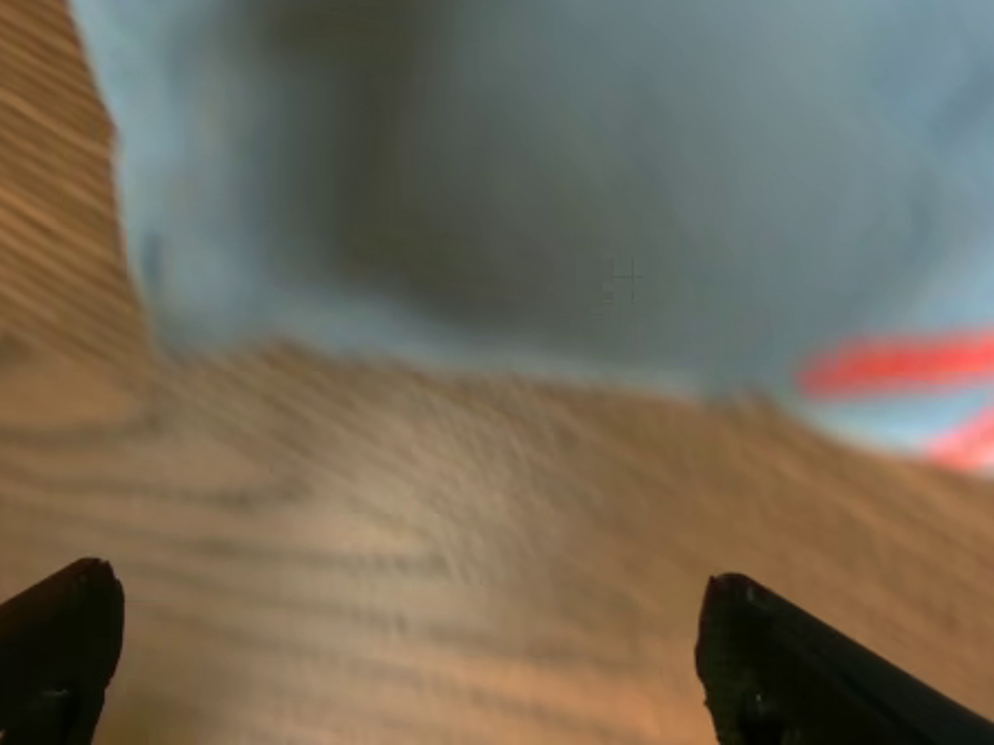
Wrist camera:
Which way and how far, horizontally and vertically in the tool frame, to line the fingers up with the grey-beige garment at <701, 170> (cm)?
right 4.6 centimeters; up 4.7 centimeters

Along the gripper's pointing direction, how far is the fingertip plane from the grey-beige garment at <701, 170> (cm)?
approximately 4.5 centimeters

